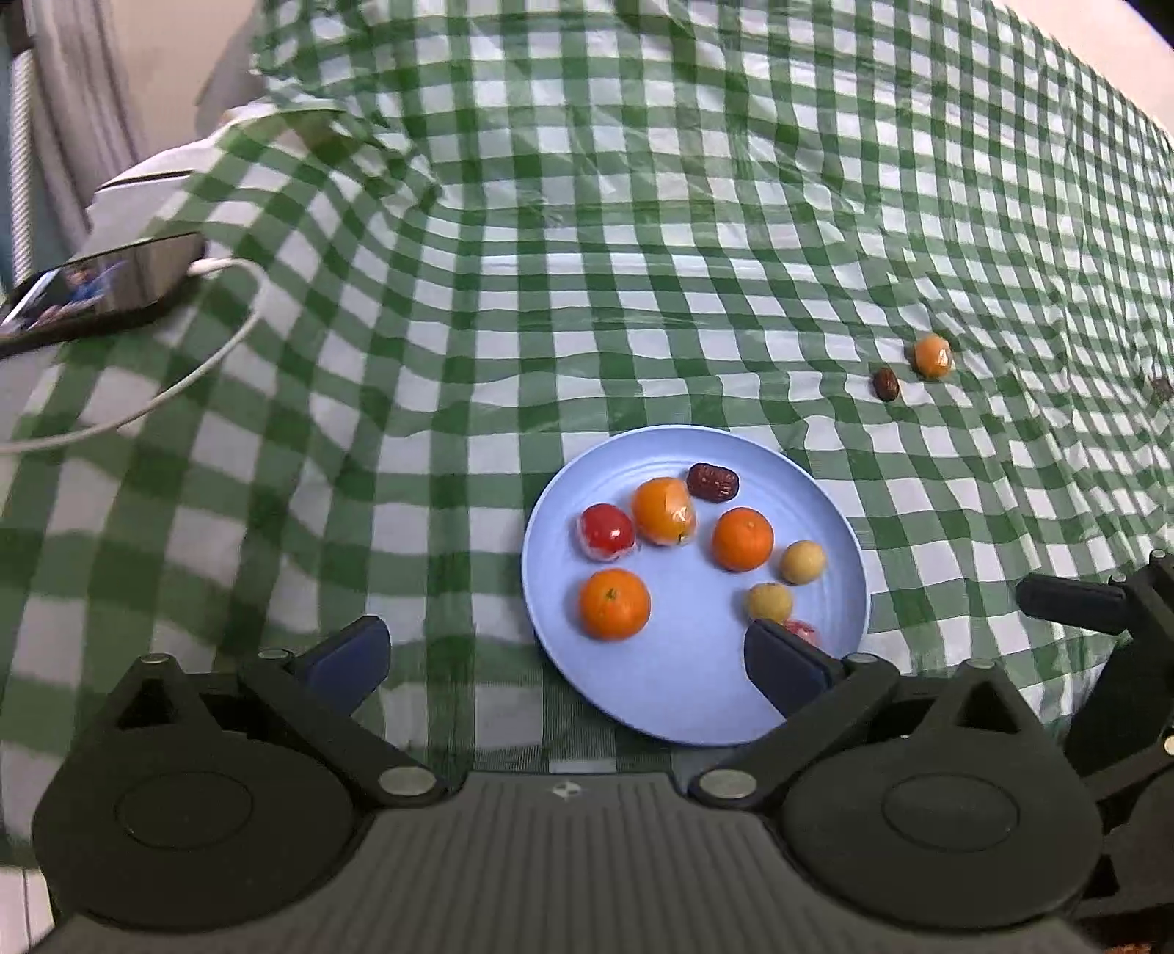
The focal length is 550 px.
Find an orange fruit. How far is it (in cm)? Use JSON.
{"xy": [613, 601], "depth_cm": 26.7}
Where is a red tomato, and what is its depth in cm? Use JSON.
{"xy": [605, 528], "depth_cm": 29.9}
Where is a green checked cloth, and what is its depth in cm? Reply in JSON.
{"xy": [532, 230], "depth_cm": 52.5}
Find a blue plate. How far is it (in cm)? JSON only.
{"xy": [679, 684], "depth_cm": 26.6}
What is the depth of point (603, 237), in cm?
52.6
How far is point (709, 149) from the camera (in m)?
0.509
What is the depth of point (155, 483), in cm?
18.2
